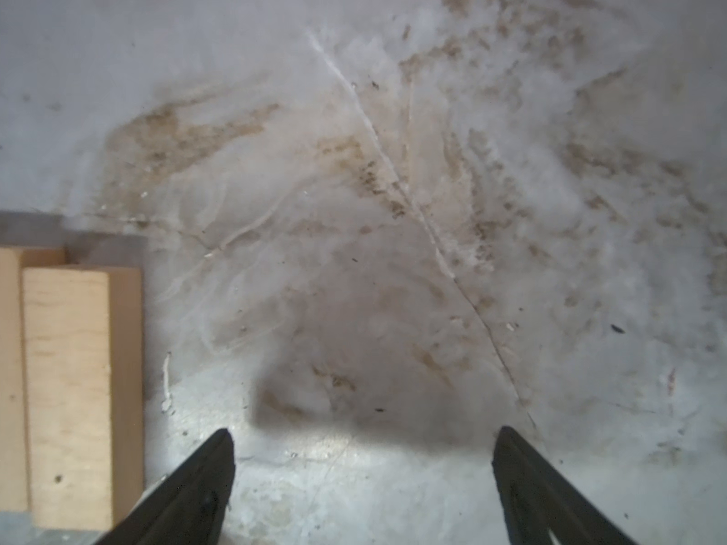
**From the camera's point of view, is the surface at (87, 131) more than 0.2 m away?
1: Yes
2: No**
2

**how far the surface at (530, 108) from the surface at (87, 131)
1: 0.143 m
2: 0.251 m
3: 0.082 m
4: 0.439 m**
1

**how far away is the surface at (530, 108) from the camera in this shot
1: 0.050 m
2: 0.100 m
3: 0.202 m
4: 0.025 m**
2

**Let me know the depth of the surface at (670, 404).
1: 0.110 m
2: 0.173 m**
1

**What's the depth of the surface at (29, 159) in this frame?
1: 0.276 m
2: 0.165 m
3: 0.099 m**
3

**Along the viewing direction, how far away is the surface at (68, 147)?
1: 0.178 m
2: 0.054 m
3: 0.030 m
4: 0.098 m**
4

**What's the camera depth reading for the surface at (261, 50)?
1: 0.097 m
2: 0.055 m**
1

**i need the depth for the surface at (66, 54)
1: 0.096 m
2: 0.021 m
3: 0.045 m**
1

